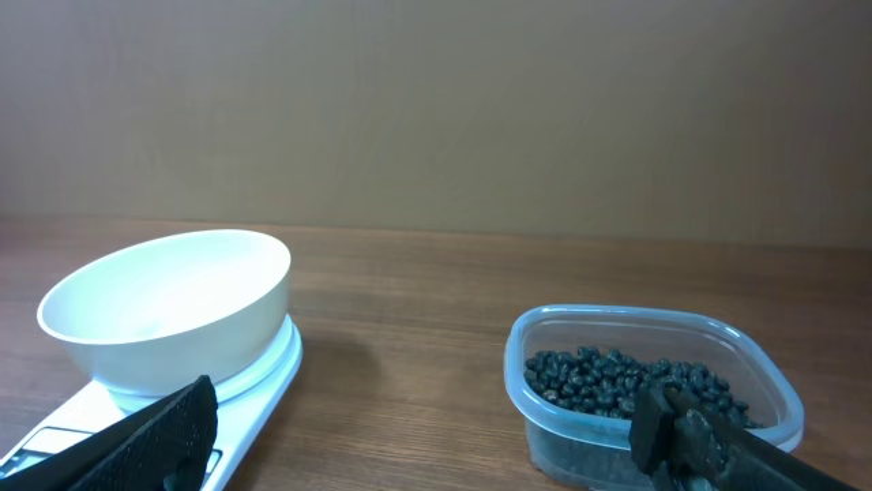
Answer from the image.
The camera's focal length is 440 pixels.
1. Please say which way the white bowl seen at (165, 315) must be moved horizontally for it to be centred in this photo.
Right.
2. i want the white scale seen at (250, 393) where the white bowl seen at (165, 315) is. how far left/right, up/down and forward/back in camera terms?
Left 9.9 centimeters, up 4.8 centimeters and forward 5.9 centimeters.
